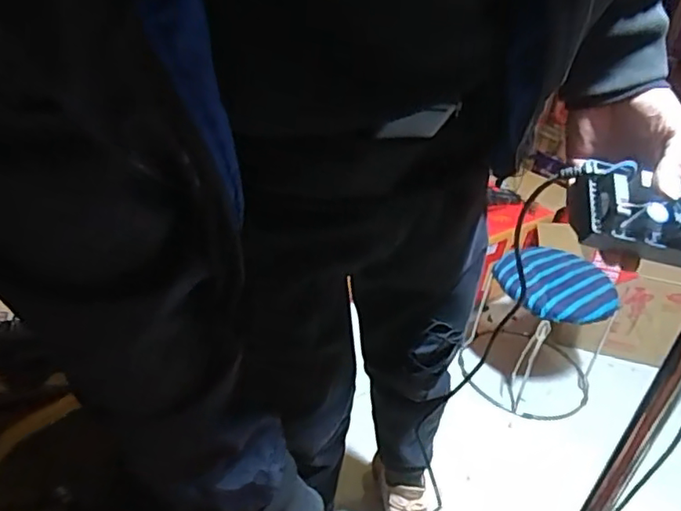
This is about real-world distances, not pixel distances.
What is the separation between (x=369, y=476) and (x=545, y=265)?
0.653m

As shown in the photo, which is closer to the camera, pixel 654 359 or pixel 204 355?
pixel 204 355

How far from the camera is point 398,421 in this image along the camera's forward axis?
888mm

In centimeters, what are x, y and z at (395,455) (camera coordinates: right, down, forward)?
(9.4, 34.3, 99.3)

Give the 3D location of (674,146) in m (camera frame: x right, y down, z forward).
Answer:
(0.261, -0.085, 0.454)

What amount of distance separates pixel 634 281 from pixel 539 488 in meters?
0.590

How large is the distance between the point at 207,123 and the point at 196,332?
164 mm

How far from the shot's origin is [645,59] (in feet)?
1.537

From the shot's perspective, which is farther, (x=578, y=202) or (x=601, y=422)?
(x=601, y=422)

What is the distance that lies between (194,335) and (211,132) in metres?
0.160

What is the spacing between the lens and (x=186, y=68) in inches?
8.64

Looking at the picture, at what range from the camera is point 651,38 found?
465 mm

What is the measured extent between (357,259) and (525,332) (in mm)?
1210

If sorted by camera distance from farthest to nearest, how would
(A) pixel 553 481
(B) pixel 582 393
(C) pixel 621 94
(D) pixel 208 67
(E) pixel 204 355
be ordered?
(B) pixel 582 393 → (A) pixel 553 481 → (C) pixel 621 94 → (E) pixel 204 355 → (D) pixel 208 67

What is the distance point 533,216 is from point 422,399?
1.046m

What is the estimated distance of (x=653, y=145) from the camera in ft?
1.573

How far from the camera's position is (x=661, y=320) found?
1.555m

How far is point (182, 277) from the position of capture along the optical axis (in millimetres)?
340

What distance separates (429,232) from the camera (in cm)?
63.7

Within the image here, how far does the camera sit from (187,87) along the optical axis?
8.91 inches

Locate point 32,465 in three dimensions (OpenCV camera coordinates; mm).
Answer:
(-485, 330, 915)

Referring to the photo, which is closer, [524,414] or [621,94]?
[621,94]

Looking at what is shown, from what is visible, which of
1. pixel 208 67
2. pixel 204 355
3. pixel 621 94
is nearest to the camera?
pixel 208 67
